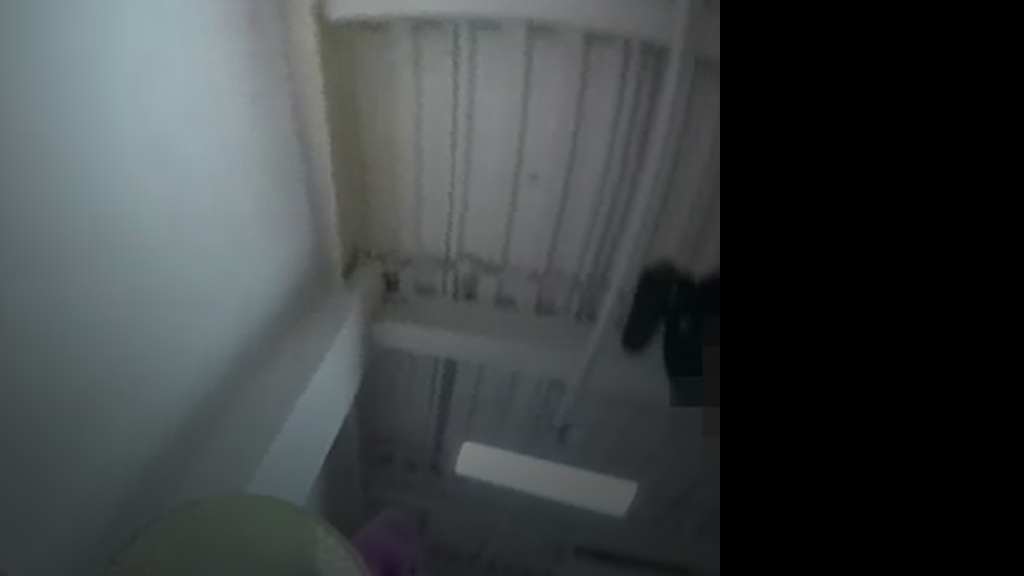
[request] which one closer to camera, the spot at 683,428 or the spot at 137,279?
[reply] The spot at 137,279.
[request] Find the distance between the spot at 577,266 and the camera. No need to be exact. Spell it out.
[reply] One hundred ninety-three centimetres.
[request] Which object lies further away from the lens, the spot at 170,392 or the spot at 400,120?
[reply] The spot at 400,120.
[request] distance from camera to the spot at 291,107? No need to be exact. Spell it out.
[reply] One hundred fifty-nine centimetres.
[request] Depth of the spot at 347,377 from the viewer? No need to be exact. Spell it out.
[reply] One hundred eighty-six centimetres.
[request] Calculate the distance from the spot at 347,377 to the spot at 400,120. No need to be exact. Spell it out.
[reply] One hundred twenty-eight centimetres.
